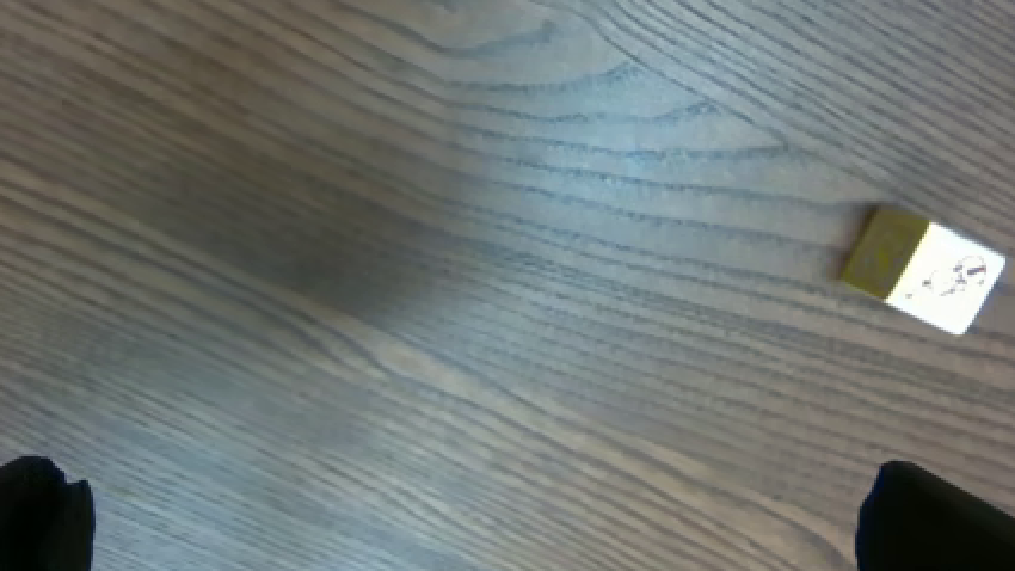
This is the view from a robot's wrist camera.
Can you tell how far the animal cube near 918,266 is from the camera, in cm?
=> 25.1 cm, roughly.
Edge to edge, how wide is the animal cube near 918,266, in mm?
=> 29 mm, roughly.
